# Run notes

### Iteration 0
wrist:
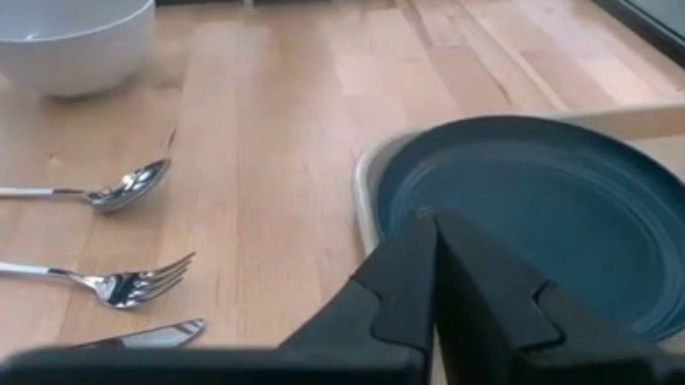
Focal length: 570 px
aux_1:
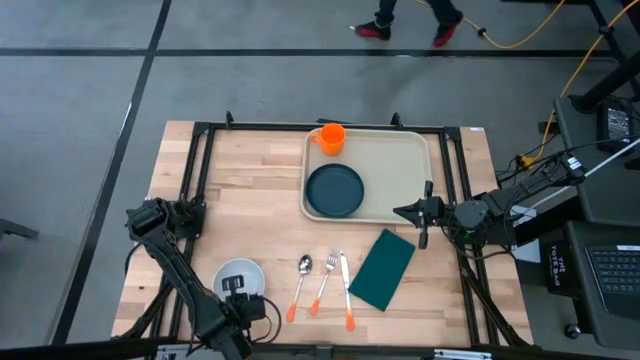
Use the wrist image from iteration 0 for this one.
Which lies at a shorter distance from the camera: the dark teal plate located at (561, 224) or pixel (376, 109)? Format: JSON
{"estimate": "dark teal plate located at (561, 224)"}

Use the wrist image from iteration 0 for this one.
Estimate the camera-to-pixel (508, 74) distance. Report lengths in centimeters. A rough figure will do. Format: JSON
{"estimate_cm": 52}


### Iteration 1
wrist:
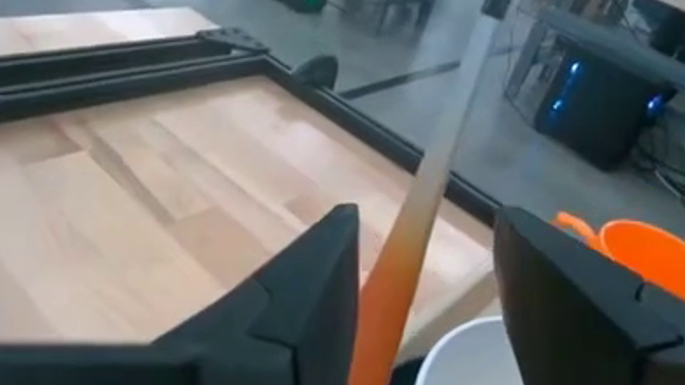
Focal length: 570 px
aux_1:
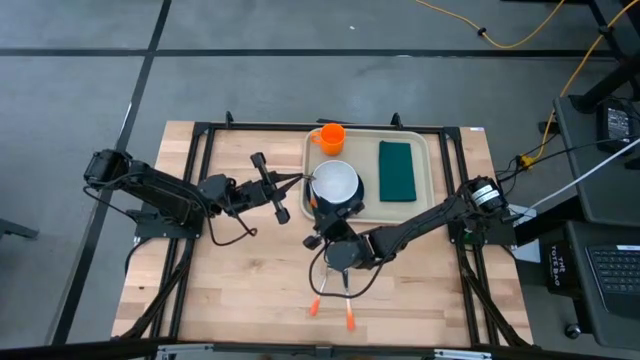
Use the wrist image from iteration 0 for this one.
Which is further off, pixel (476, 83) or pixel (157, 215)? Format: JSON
{"estimate": "pixel (476, 83)"}

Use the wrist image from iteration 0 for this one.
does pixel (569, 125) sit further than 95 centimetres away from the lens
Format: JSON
{"estimate": false}

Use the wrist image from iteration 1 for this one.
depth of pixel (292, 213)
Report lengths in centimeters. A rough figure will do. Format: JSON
{"estimate_cm": 46}

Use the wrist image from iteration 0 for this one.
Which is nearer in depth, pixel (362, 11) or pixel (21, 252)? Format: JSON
{"estimate": "pixel (21, 252)"}

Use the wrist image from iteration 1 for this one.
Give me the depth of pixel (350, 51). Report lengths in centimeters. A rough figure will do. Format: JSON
{"estimate_cm": 309}

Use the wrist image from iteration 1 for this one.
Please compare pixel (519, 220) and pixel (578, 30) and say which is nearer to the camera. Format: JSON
{"estimate": "pixel (519, 220)"}

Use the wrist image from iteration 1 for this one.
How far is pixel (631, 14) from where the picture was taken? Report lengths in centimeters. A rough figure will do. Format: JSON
{"estimate_cm": 295}

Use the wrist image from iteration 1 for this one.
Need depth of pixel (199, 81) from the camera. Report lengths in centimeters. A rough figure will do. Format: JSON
{"estimate_cm": 58}

